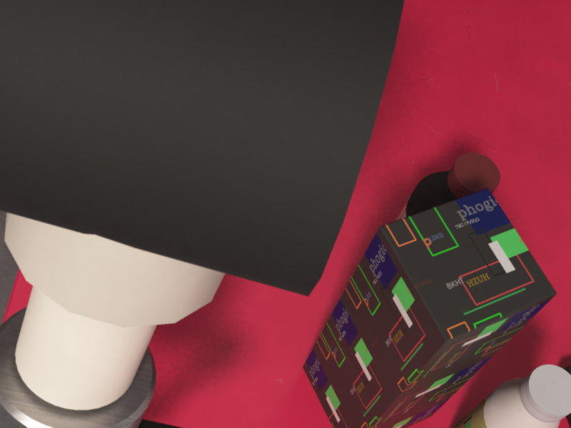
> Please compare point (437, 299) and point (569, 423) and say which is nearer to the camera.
point (437, 299)
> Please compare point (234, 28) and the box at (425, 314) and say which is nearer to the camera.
point (234, 28)
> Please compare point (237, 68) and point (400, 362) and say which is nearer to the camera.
point (237, 68)
